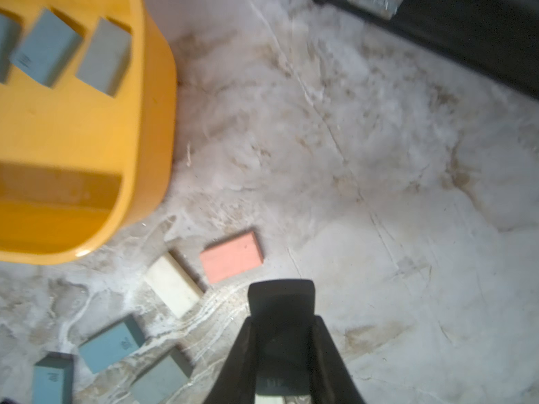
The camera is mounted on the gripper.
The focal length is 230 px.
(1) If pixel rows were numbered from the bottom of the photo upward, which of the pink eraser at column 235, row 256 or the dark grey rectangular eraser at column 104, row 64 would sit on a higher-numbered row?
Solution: the dark grey rectangular eraser
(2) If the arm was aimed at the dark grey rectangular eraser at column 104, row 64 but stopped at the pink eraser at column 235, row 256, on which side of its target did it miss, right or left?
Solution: right
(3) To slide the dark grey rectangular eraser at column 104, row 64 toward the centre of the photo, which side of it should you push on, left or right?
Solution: left
